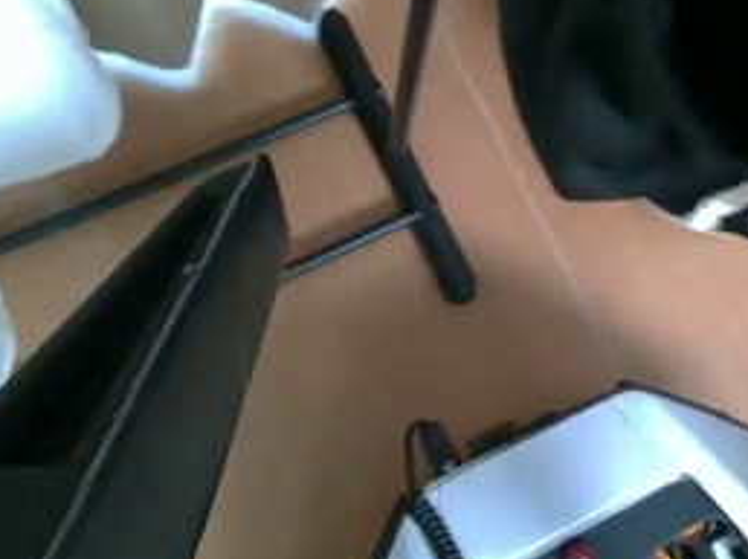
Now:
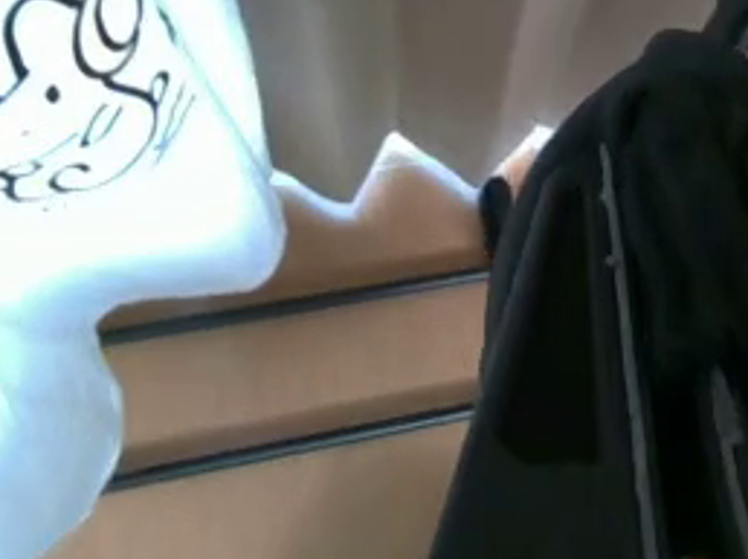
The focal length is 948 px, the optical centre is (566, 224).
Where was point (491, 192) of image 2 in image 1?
[327, 26]
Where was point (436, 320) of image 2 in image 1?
[306, 163]
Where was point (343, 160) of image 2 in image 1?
[162, 17]
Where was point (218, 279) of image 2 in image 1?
[58, 152]
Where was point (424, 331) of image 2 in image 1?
[298, 176]
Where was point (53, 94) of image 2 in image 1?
out of view
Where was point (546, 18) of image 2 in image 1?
out of view
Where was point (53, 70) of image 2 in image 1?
out of view
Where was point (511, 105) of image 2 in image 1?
out of view
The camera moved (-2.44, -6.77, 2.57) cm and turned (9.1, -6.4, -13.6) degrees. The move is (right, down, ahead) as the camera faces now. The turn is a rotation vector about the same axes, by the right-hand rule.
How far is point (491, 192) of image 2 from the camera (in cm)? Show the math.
Same point in image 1: (327, 26)
Lens distortion: small
Without the rotation = (327, 26) rotated by (-9.1, 6.4, 13.6) degrees = (474, 144)
Parallax in y = 144 - 192 = -48 px
Pixels from centre = 144 - 224 = -80 px
Depth = (focal length × move down - pixels from centre × move ahead) / parallax = (948 × (-6.77) - (-80) × 2.57) / (-48) = (-6417.96 - (-205.6)) / (-48) = -6212.36 / (-48) = 129.4 cm
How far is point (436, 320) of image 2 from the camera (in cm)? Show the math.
Same point in image 1: (306, 163)
Lens distortion: small
Without the rotation = (306, 163) rotated by (-9.1, 6.4, 13.6) degrees = (420, 267)
Parallax in y = 267 - 320 = -53 px
Pixels from centre = 267 - 224 = 43 px
Depth = (focal length × move down - pixels from centre × move ahead) / parallax = (948 × (-6.77) - 43 × 2.57) / (-53) = (-6417.96 - 110.51) / (-53) = -6528.47 / (-53) = 123.2 cm
